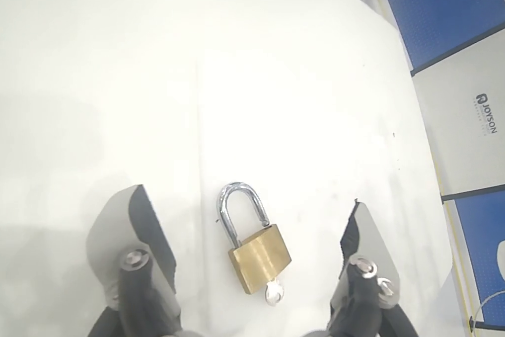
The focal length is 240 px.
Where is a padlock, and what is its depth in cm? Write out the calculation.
Location: (260, 257)
Endpoints: (228, 184), (278, 300)
Size in pixels = sqrt((278 - 228)^2 + (300 - 184)^2) = 126 px
True size ≈ 9.6 cm
Depth = focal length * true size / size in pixels = 240 * 9.6 / 126 = 18.3 cm
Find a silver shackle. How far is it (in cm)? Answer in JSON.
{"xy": [238, 186], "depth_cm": 18.1}
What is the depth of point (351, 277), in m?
0.084
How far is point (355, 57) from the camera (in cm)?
37.0
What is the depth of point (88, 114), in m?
0.130
